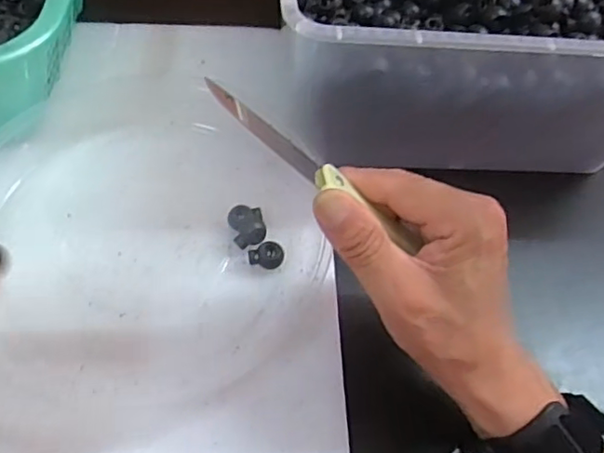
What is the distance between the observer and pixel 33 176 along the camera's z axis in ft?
1.316

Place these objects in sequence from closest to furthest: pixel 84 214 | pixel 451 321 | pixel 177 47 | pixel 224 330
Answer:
pixel 451 321 < pixel 224 330 < pixel 84 214 < pixel 177 47

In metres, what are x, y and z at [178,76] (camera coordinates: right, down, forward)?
(-0.104, -0.126, 0.477)

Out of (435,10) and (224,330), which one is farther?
(435,10)

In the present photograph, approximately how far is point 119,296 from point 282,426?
0.125 metres

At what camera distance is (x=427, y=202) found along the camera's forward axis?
0.919 ft

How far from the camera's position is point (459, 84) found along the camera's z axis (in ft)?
1.184

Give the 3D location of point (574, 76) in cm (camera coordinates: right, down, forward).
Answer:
(16.7, -9.3, 36.3)

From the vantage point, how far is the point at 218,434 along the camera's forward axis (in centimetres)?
32.6

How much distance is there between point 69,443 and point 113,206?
6.01 inches

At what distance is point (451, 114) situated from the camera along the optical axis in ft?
1.266

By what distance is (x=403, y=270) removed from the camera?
271 millimetres

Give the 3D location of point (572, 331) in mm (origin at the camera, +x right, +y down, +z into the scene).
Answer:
(175, 67, 399)

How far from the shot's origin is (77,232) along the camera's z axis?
0.384m

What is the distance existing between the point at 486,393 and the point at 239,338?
14.0 centimetres

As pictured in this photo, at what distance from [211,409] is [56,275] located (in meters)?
0.128

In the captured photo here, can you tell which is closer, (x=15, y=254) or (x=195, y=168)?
(x=15, y=254)

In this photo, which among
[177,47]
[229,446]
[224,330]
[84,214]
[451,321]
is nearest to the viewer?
[451,321]

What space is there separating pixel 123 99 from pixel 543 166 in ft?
1.092

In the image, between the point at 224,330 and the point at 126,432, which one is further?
the point at 224,330

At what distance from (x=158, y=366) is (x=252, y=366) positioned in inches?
2.11

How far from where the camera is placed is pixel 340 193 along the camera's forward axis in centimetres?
27.0

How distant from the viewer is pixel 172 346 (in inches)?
13.72
